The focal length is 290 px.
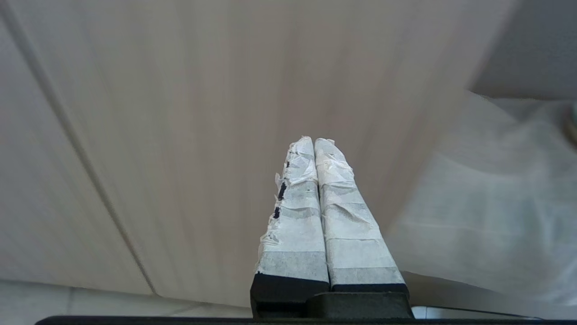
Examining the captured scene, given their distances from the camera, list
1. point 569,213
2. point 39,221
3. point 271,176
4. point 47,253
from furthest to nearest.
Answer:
1. point 47,253
2. point 39,221
3. point 569,213
4. point 271,176

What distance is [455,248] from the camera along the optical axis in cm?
44.6

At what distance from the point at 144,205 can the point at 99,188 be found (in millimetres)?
61

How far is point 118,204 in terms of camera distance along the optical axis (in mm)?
411

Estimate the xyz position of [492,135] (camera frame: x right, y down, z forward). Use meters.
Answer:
(0.344, -0.055, 0.488)

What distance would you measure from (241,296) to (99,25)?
55.9cm

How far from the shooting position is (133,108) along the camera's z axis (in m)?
0.29

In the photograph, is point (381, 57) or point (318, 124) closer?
point (381, 57)

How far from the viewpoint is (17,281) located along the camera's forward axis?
672 millimetres

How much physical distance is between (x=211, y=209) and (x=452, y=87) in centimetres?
32.2

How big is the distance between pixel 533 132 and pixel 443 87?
0.37 meters

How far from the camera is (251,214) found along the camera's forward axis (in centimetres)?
40.9

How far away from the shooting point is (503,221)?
41.2 centimetres

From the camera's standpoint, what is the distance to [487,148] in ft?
1.50

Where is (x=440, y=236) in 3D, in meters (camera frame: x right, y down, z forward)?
(0.227, 0.103, 0.433)

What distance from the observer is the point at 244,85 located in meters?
0.27

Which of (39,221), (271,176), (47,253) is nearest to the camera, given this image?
(271,176)

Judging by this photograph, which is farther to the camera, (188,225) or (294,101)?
(188,225)

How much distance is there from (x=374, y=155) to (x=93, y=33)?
11.41 inches

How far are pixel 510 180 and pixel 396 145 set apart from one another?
22.4cm

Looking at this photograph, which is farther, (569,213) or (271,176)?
(569,213)

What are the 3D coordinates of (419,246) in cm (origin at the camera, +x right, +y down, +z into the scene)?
(20.4, 12.4, 45.2)

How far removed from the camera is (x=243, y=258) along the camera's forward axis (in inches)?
19.78
